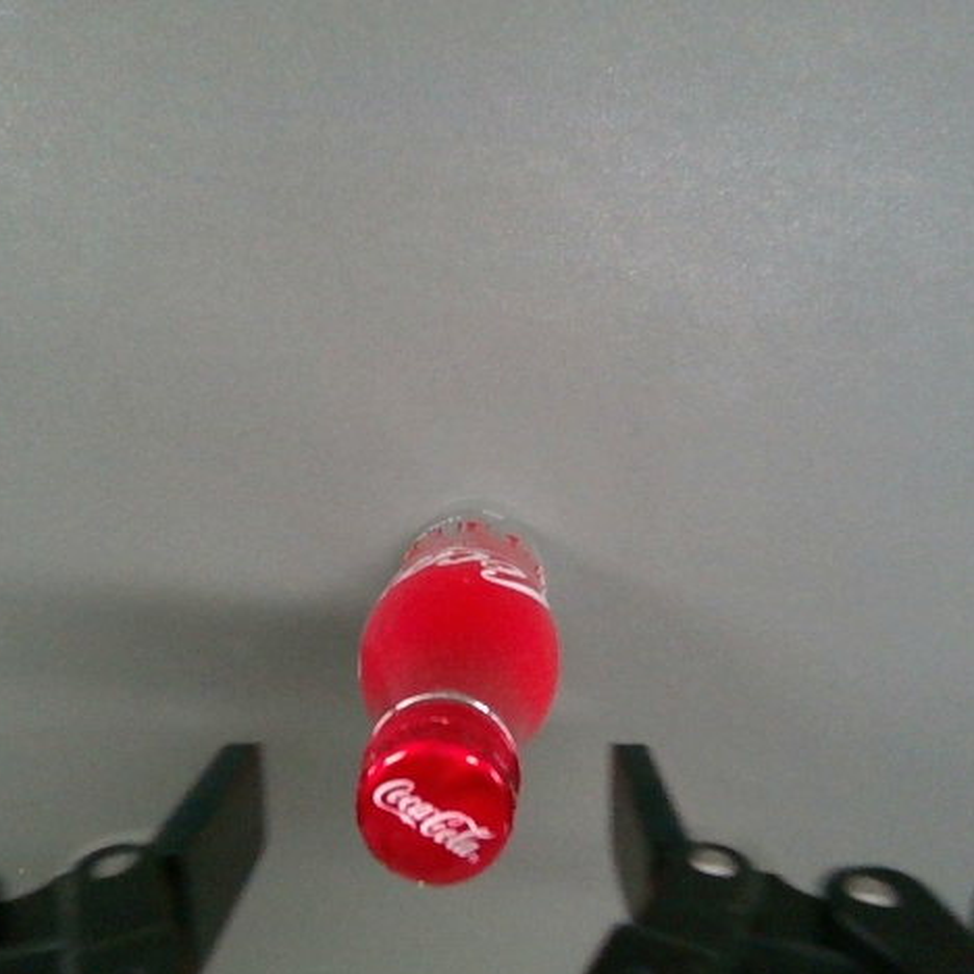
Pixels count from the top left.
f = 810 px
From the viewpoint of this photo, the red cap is 113 millimeters away.
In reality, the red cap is 22 millimeters wide.
